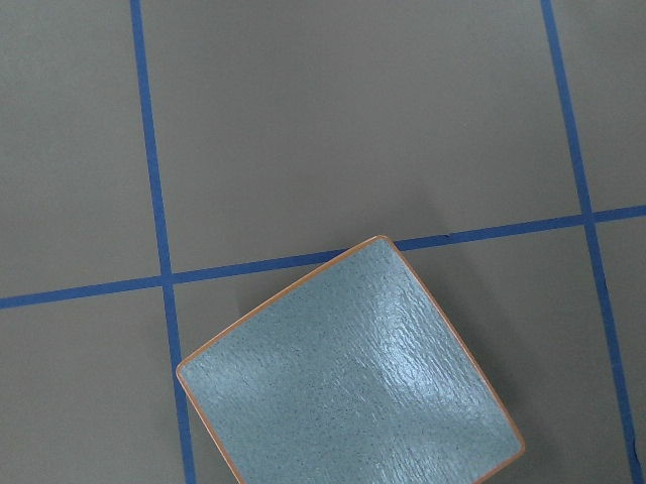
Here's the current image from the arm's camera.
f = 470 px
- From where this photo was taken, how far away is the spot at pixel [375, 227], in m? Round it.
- 0.45 m.
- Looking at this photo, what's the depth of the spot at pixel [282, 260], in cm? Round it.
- 45 cm.
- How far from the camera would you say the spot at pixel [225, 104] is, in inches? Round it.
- 18 in.
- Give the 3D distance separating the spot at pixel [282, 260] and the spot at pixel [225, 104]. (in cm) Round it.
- 16 cm.
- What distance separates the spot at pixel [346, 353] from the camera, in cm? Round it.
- 39 cm.
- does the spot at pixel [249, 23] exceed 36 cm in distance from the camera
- Yep.
